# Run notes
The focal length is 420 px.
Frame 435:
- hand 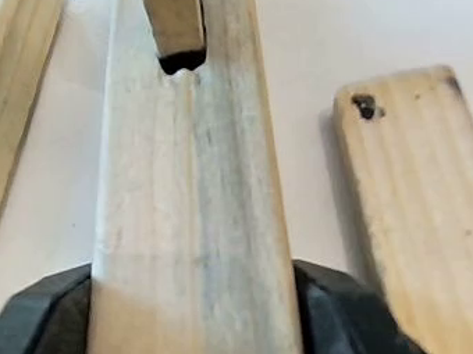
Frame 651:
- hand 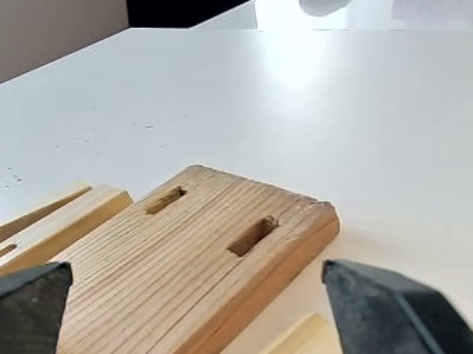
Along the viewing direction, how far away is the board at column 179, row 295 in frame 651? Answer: 20.7 cm.
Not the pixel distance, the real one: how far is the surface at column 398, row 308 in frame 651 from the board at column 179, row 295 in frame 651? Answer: 15.4 cm.
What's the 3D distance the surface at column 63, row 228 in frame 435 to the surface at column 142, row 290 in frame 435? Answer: 5.2 cm.
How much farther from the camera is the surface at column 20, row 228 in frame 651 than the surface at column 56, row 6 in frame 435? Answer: 15.7 cm.
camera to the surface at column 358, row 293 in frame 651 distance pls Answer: 8.3 cm.
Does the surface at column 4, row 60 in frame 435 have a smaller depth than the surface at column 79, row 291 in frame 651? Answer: Yes.
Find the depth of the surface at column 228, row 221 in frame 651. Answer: 25.4 cm.
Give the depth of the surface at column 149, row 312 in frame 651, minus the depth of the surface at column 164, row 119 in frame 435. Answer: 9.8 cm.
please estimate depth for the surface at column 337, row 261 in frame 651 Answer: 9.6 cm.
